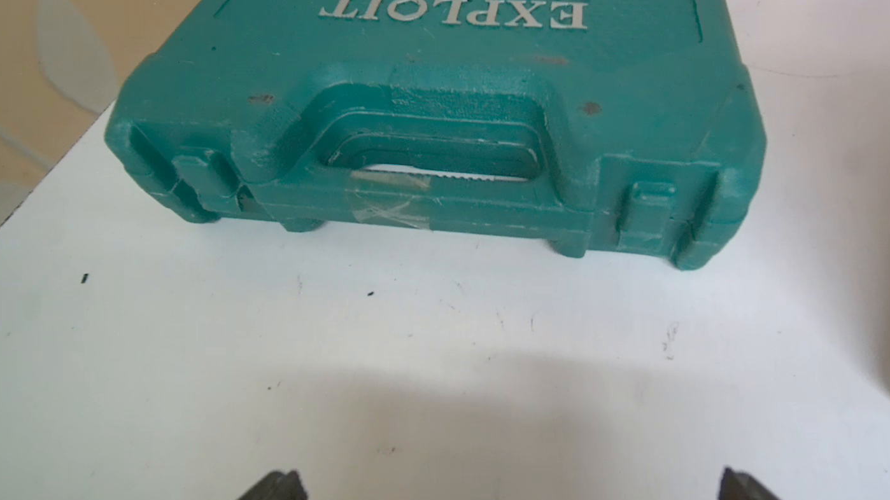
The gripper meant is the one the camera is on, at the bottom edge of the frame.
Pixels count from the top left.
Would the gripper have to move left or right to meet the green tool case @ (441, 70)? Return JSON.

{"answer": "left"}

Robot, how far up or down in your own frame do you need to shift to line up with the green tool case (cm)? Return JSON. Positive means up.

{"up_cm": 7}

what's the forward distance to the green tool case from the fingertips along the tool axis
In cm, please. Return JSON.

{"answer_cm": 12}

